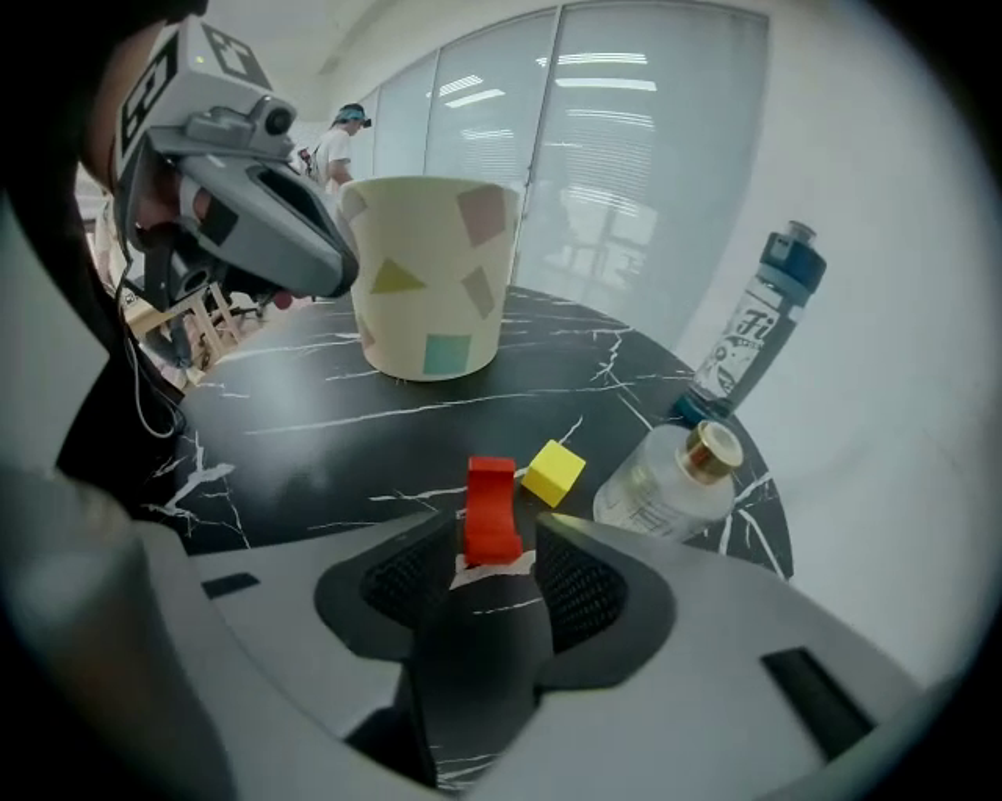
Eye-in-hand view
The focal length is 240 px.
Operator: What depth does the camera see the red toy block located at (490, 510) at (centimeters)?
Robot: It's roughly 14.2 centimeters from the lens.
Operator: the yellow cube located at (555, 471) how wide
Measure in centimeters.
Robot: It's about 3.1 centimeters across.
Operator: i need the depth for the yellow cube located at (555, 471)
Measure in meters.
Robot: I'd say 0.154 meters.
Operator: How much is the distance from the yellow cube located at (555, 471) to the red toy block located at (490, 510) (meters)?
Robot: ~0.050 meters
